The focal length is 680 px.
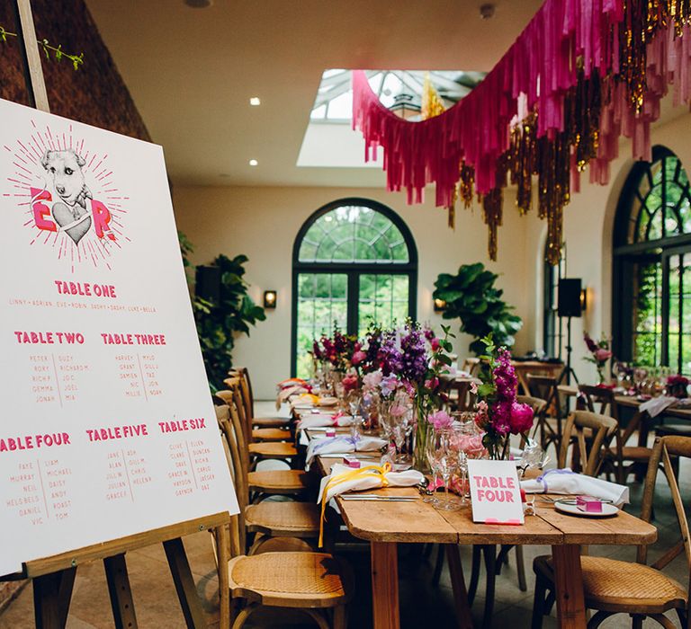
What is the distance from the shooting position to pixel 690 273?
25.8ft

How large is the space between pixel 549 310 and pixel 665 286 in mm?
3268

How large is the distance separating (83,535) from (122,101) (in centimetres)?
598

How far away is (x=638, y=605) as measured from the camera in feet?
7.05

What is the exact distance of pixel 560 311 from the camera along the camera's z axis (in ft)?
30.4

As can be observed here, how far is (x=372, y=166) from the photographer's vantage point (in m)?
10.5

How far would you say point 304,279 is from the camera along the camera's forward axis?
1206 centimetres

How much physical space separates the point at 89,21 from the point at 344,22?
75.2 inches

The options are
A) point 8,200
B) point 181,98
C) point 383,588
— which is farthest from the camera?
point 181,98

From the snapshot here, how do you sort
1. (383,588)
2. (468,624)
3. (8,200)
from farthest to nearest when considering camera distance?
(468,624), (383,588), (8,200)

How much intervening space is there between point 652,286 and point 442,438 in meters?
7.41

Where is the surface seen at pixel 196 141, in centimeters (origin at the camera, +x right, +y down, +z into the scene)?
(-192, -223, 877)

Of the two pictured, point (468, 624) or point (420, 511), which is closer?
point (420, 511)

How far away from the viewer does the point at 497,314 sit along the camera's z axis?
1120 cm

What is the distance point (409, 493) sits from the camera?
2.33 m

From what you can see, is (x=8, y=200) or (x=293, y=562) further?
(x=293, y=562)

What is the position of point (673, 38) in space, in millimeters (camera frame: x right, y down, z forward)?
(1572, -1326, 3266)

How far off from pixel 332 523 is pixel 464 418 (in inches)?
28.9

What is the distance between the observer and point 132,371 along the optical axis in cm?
171

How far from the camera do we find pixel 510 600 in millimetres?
3246

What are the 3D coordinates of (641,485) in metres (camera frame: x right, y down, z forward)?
(2.45, 1.42, 5.63)

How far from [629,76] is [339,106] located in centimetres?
747

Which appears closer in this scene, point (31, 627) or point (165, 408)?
point (165, 408)
